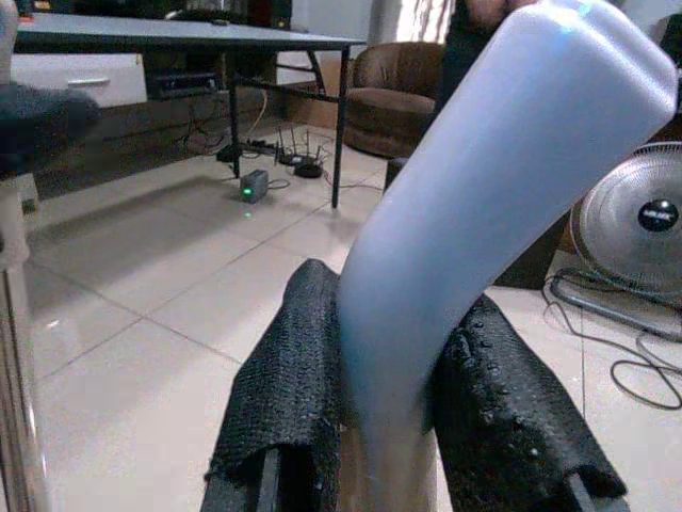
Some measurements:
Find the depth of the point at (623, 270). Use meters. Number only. 1.211
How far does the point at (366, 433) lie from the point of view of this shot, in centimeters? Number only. 7.8
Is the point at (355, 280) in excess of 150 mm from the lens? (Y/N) N
